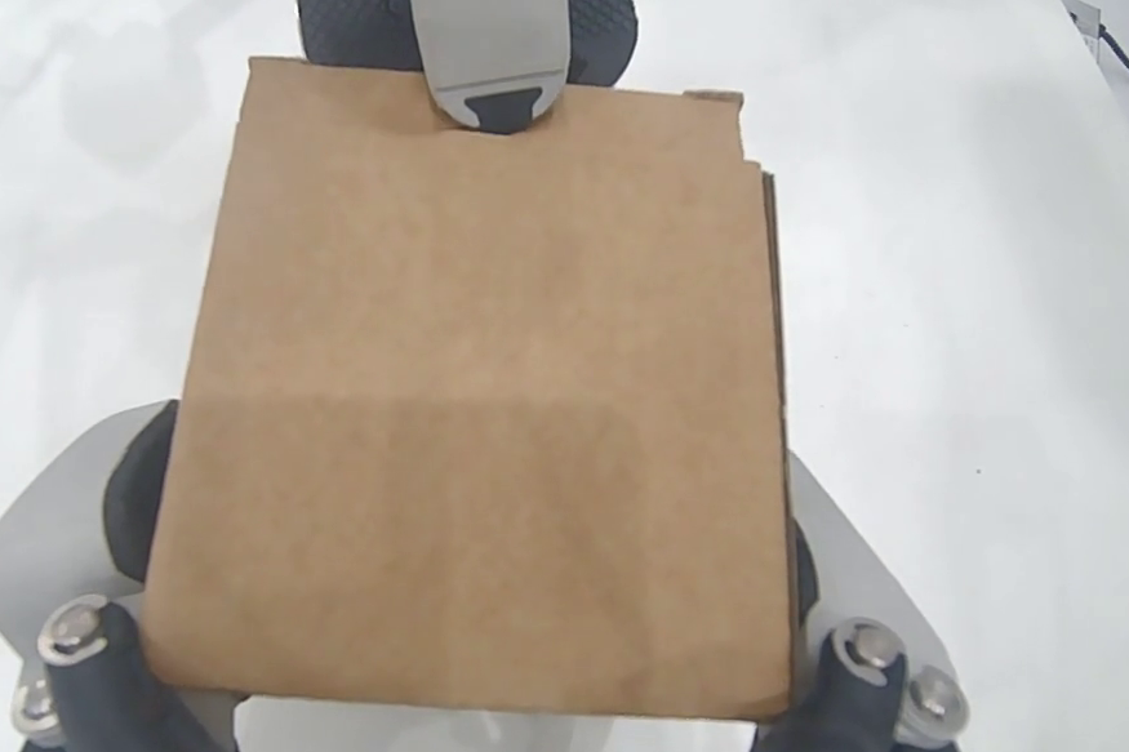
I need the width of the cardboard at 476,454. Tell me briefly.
The cardboard at 476,454 is approximately 8.1 cm in width.
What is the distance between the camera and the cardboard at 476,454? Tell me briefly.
The cardboard at 476,454 has a depth from the camera of 8.0 cm.
